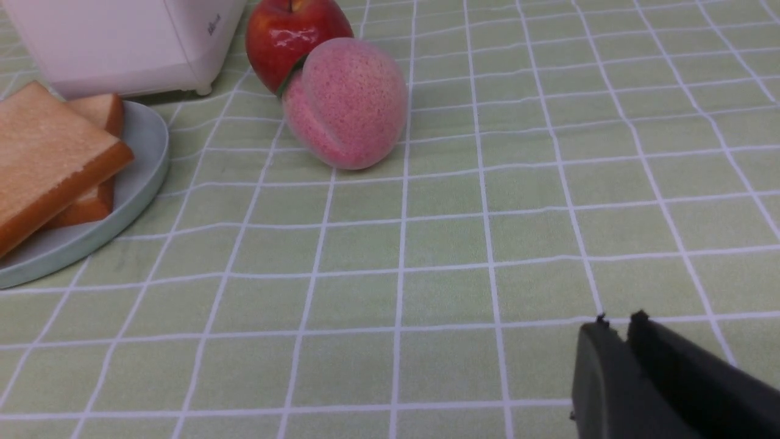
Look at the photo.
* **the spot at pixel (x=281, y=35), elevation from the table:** 6.0 centimetres
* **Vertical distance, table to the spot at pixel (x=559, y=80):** 0.0 centimetres
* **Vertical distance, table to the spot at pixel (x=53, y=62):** 5.5 centimetres
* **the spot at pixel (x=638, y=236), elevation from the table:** 0.0 centimetres
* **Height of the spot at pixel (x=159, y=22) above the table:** 7.3 centimetres
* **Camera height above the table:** 22.8 centimetres
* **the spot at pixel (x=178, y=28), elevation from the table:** 6.5 centimetres
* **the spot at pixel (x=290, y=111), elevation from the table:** 4.6 centimetres
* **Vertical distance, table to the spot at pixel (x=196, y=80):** 2.2 centimetres
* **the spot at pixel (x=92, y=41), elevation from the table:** 6.7 centimetres
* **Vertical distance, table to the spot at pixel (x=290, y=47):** 5.3 centimetres
